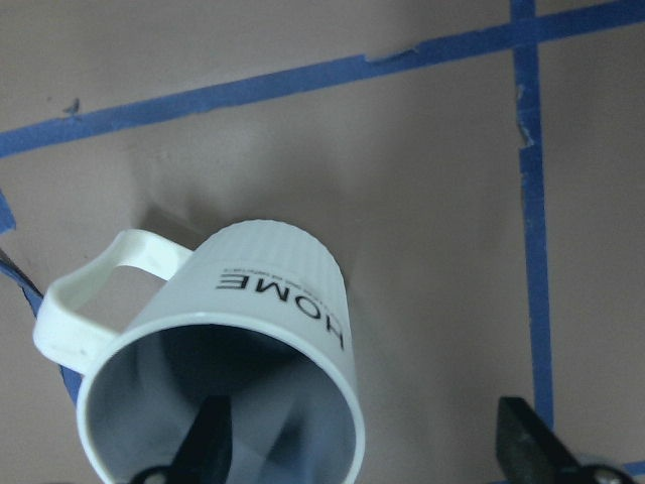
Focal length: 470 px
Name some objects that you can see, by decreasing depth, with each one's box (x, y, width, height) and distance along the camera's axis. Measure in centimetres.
1. blue tape: [0, 260, 82, 144], 24.6 cm
2. blue tape: [0, 191, 16, 44], 21.4 cm
3. blue tape: [511, 0, 43, 429], 19.0 cm
4. blue tape: [0, 0, 645, 157], 18.6 cm
5. white mug: [33, 220, 332, 264], 12.8 cm

